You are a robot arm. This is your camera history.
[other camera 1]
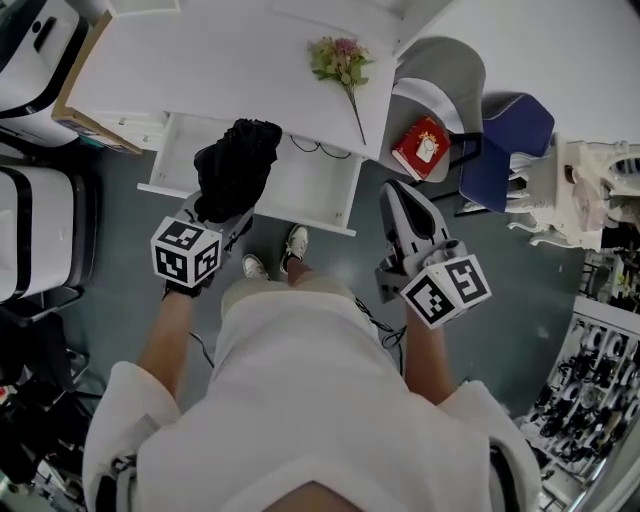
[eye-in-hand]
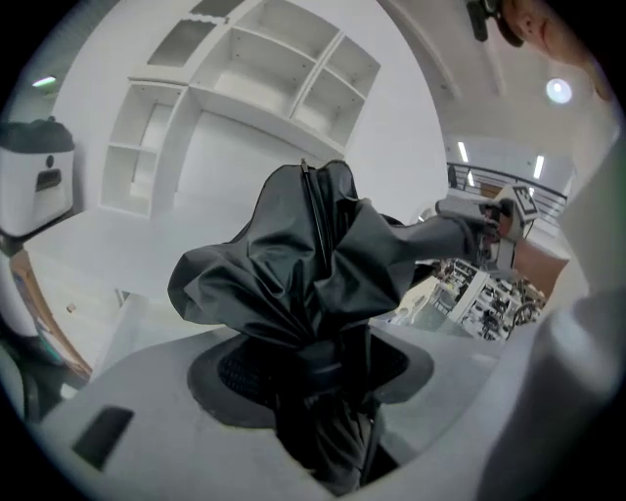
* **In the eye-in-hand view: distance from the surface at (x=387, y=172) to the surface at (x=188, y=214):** 139.5 centimeters.
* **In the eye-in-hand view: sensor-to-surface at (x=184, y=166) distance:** 53.0 centimeters.
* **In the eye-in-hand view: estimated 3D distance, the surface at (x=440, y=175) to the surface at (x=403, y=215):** 88.2 centimeters.
